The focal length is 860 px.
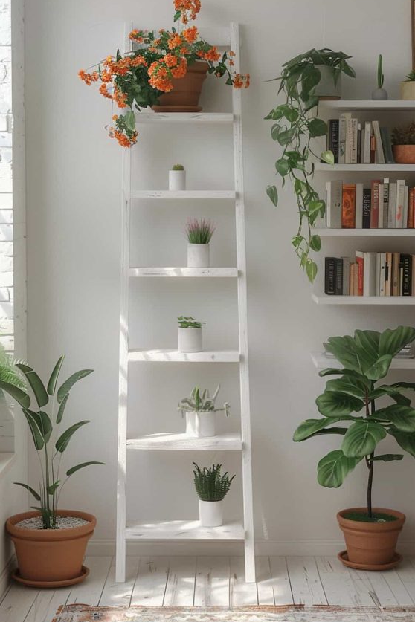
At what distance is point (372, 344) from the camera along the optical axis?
3.50 metres

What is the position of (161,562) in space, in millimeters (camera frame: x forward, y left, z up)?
(3748, 203, -1103)

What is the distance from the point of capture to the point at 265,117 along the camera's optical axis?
3.63 meters

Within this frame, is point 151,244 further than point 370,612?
Yes

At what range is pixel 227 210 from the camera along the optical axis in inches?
149

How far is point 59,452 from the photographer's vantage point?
145 inches

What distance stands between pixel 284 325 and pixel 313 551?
1.03 m

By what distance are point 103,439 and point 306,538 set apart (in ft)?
3.32

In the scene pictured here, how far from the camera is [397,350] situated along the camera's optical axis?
3452 mm

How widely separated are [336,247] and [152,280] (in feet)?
2.71

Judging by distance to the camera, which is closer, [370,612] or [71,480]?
[370,612]

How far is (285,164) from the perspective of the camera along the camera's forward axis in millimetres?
3512

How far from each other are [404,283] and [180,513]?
55.8 inches

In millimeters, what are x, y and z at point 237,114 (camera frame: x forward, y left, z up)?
(3603, -127, 827)

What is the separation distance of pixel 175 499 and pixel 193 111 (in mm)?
1703

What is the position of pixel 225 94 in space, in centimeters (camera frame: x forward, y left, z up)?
(375, -8, 95)

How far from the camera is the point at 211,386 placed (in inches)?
150

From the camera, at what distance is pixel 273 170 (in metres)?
3.75

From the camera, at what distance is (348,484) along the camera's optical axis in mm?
3832

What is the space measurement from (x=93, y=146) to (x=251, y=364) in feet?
3.89
